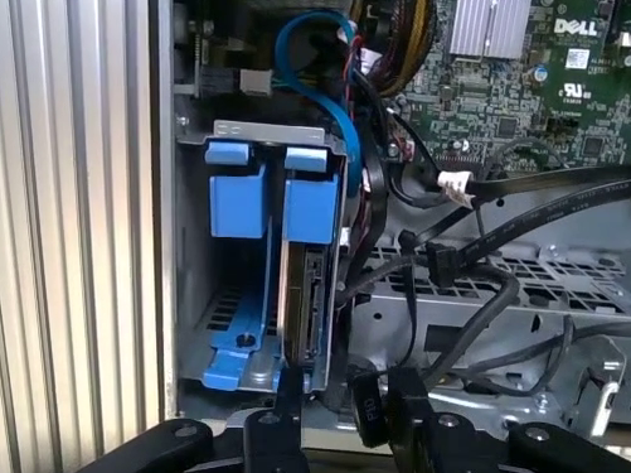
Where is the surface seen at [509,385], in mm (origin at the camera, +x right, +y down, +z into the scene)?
(107, 82, 275)

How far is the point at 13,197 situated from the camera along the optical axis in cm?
36.6

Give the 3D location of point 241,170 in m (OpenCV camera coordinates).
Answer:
(-0.031, -0.027, 0.204)

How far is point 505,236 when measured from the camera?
187 millimetres

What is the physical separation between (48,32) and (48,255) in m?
0.163

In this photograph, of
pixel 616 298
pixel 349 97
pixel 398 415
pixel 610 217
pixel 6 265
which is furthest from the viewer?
pixel 6 265

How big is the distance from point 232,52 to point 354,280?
0.133 m

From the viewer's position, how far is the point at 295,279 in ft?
0.725

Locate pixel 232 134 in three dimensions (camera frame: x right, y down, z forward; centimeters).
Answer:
(-3.3, -4.0, 19.6)

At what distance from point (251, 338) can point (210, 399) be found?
0.040 m

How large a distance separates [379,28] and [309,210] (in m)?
0.140

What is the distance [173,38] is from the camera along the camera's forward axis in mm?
178

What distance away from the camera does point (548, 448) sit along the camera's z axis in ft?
0.340

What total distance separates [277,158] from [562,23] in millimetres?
211

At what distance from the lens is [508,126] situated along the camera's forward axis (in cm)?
32.3

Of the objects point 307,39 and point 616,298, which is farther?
point 616,298

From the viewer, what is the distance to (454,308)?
0.916ft

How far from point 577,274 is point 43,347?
413mm

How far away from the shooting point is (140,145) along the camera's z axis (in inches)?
13.97

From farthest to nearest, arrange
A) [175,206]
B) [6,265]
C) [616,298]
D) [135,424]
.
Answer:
1. [135,424]
2. [6,265]
3. [616,298]
4. [175,206]

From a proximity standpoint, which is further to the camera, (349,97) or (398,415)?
(349,97)

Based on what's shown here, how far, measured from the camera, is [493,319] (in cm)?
27.9

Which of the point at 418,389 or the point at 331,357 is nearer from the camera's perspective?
the point at 418,389
